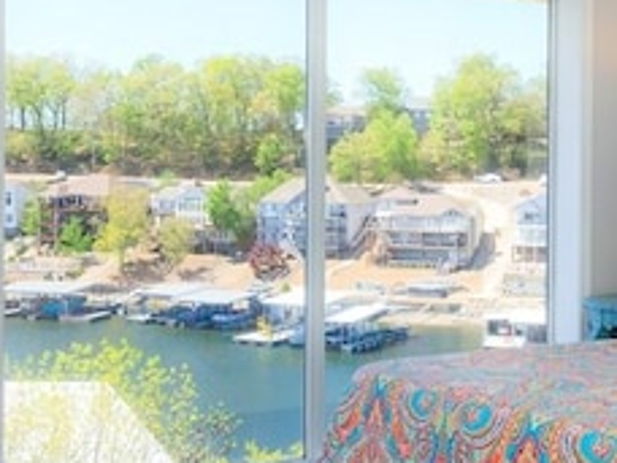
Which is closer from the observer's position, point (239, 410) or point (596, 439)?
point (596, 439)

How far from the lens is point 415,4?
4244 millimetres

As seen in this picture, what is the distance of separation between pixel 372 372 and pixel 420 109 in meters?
1.55

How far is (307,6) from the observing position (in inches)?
157

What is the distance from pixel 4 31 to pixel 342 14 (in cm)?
125

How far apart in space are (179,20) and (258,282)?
37.8 inches

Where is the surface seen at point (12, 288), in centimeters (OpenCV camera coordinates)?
(-93, 18, 357)

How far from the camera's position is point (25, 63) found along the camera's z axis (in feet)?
11.6

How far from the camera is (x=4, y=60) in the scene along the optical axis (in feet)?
11.5

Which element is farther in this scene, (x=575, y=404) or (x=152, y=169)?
(x=152, y=169)

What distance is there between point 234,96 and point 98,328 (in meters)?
0.92

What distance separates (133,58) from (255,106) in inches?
18.5

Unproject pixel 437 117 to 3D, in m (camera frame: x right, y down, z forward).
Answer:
(0.50, -0.44, 4.31)

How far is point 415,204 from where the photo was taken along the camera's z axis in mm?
4278

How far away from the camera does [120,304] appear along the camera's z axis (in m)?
3.77

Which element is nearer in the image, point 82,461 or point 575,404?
point 575,404

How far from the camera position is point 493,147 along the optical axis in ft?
14.6

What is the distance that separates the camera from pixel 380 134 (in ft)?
13.7

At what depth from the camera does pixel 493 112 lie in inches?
175

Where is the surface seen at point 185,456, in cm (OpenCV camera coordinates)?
(-42, 77, 392)

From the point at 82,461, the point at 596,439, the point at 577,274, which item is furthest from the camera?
the point at 577,274

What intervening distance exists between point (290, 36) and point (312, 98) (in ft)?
0.77

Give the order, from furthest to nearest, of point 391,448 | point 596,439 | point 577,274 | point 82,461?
point 577,274
point 82,461
point 391,448
point 596,439
